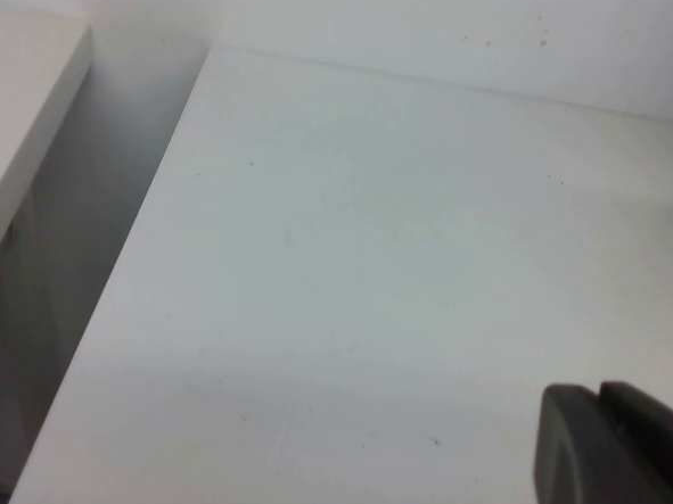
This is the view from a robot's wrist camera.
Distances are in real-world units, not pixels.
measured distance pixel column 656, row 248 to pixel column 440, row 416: 22.3 centimetres.
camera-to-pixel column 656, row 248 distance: 45.4 centimetres.
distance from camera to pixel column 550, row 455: 10.6 centimetres.
